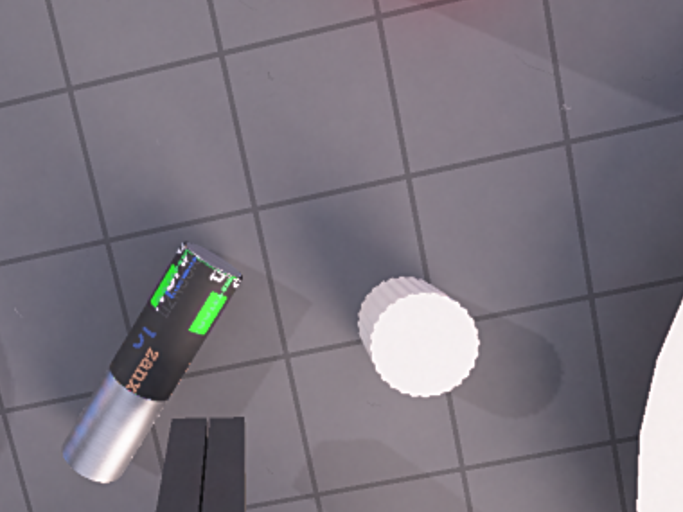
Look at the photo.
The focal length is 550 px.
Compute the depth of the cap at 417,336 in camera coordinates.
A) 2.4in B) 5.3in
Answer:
B) 5.3in
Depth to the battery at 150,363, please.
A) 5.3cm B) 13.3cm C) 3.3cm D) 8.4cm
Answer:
B) 13.3cm
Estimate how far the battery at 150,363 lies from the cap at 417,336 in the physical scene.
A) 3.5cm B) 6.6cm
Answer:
B) 6.6cm
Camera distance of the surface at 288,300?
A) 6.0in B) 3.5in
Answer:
A) 6.0in
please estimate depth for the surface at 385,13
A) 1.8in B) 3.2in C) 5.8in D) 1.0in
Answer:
C) 5.8in
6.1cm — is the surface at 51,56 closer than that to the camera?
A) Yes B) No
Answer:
B) No
